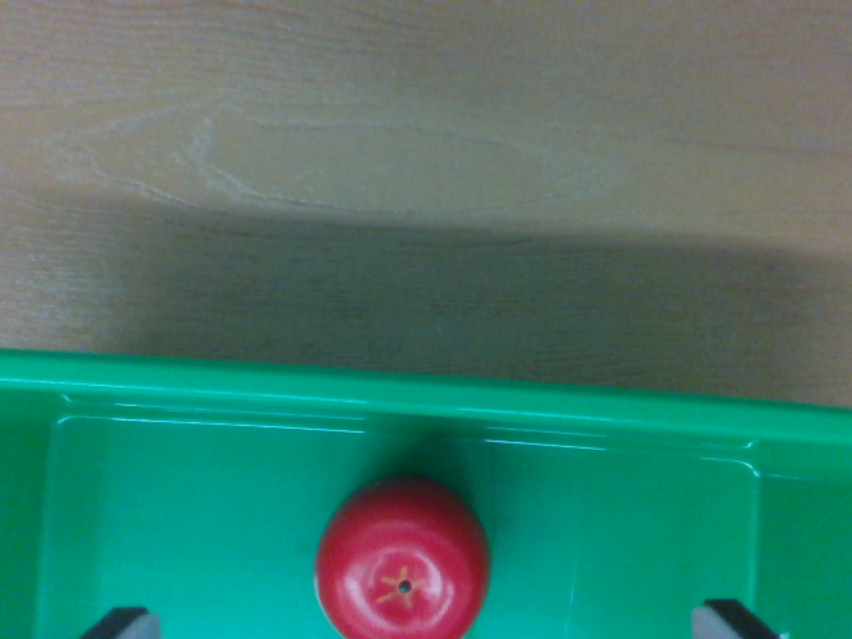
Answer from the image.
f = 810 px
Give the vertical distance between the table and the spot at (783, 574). 25 millimeters
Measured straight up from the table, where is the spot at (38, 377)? 131 millimeters
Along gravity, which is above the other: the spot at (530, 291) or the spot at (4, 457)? The spot at (4, 457)
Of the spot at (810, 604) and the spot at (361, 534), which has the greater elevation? The spot at (361, 534)
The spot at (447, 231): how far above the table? 0 millimeters
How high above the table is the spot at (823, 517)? 51 millimeters
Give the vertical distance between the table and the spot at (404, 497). 57 millimeters
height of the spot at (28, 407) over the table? 25 millimeters
